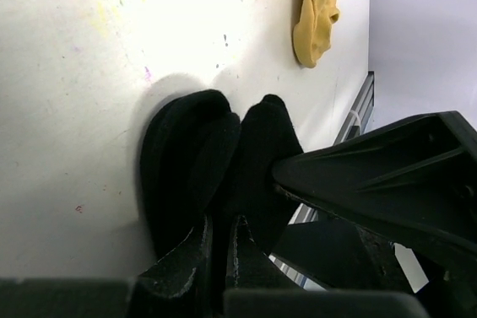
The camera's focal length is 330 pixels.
### Looking down the gripper's axis, how far ahead of the tips is the dark fabric located at (x=190, y=142)? Reply in plain English.
Measured along the approach axis, the fingertips are short of the dark fabric located at (x=190, y=142) by 2.1 centimetres.

### teleop check: sideways distance from claw to the tan sock located at (x=319, y=14)? Reply in plain English.
To be in line with the tan sock located at (x=319, y=14), the fingertips should slide 6.7 centimetres to the right.

### The dark fabric located at (x=190, y=142), relative to the gripper: left side or right side? Reply in plain English.
Aligning the TCP with the dark fabric located at (x=190, y=142) requires a shift to the left.

